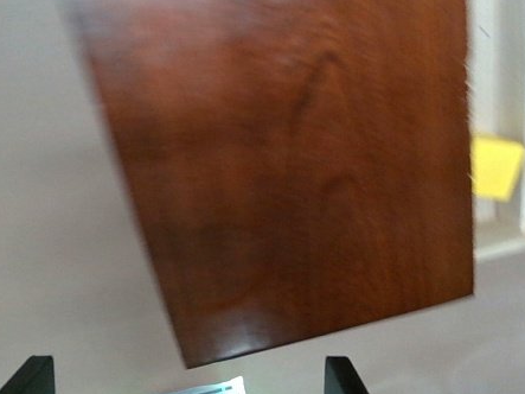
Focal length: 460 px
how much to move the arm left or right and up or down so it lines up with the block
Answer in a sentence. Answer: Getting the TCP in line with the block takes 264 millimetres to the right and 65 millimetres up.
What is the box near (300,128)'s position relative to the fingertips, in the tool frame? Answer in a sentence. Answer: The move that takes the tool tip to the box, in its own frame, is 67 millimetres to the right, 93 millimetres up and 166 millimetres forward.
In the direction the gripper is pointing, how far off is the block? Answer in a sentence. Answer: The fingertips would draw level with the block after a forward move of 261 millimetres.
